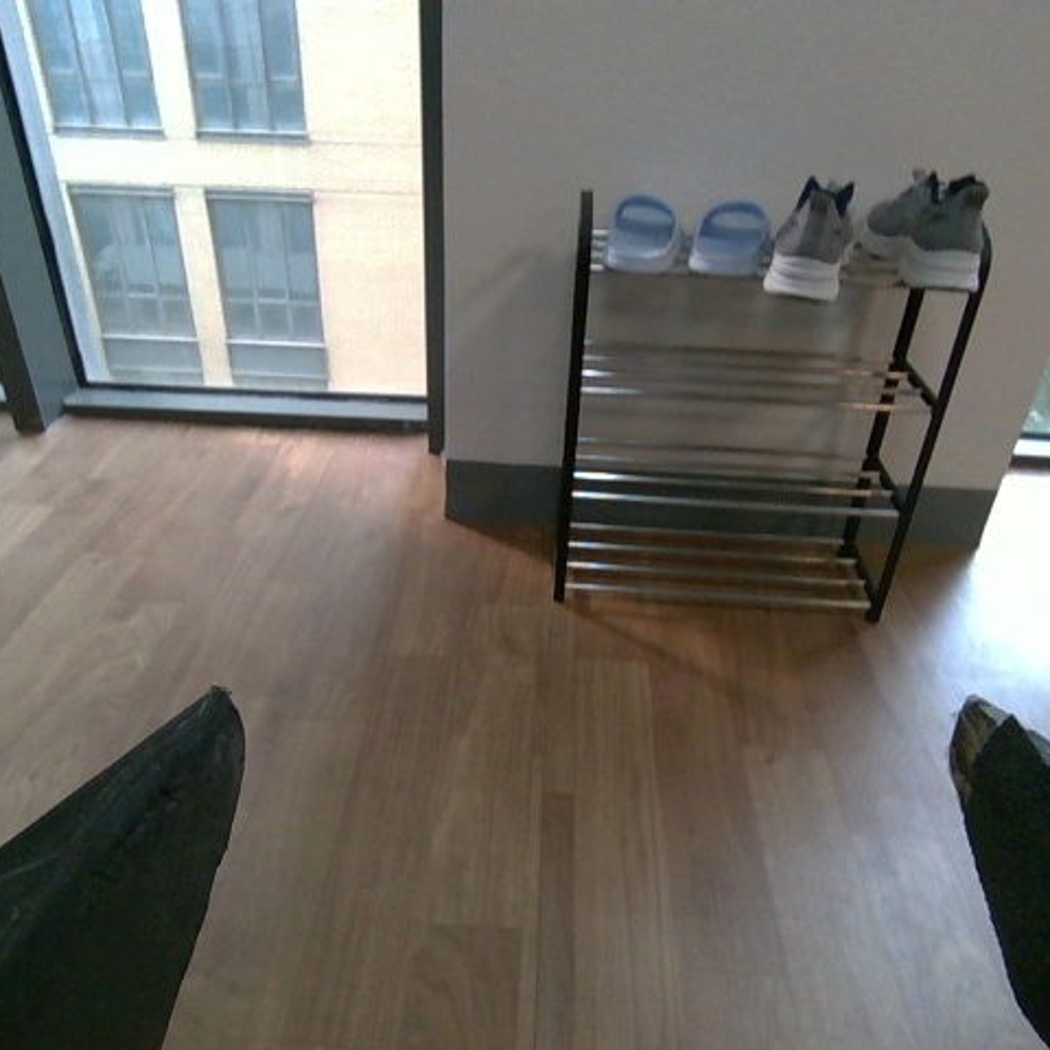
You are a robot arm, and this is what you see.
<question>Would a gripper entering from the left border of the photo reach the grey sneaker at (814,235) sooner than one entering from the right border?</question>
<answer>No</answer>
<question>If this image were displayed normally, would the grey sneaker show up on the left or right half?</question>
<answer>Right</answer>
